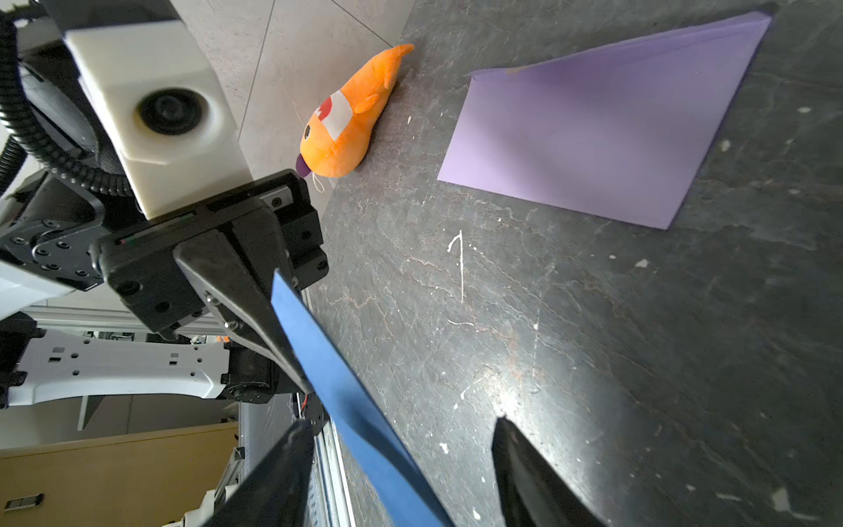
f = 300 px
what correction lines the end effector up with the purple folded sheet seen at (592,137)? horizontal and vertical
13.4 cm to the right; 6.9 cm up
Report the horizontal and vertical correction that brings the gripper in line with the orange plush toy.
8.5 cm to the left; 7.3 cm up
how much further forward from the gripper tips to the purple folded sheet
~16.8 cm
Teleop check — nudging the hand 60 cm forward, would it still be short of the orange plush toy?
no
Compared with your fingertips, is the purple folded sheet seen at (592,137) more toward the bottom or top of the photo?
top
